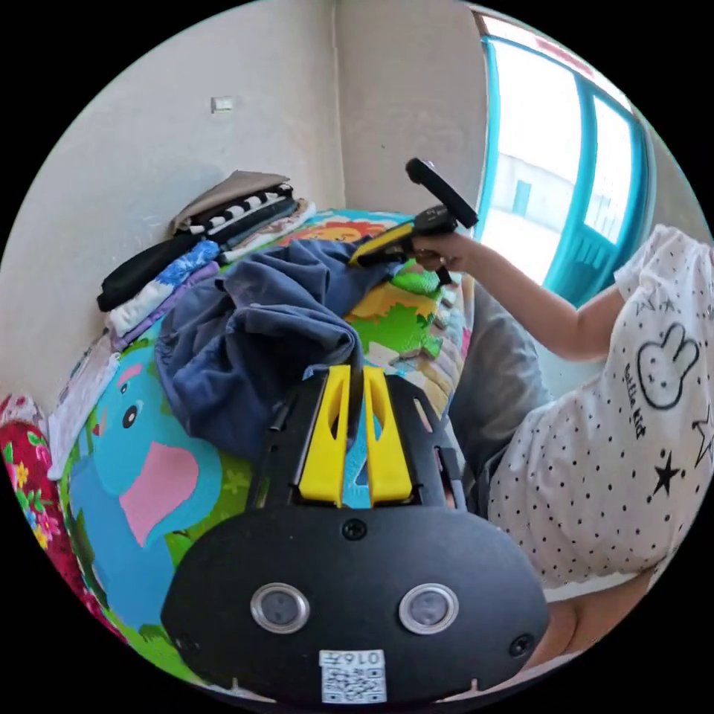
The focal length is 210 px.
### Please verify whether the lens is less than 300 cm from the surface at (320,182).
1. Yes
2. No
1

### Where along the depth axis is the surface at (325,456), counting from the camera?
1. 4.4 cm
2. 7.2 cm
2

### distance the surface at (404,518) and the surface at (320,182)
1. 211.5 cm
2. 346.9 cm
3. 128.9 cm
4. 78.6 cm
1

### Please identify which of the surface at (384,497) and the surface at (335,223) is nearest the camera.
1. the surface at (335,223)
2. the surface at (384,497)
2

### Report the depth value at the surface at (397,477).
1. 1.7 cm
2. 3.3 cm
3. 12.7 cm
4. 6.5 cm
4

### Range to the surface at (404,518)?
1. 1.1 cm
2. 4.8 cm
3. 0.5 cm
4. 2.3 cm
2

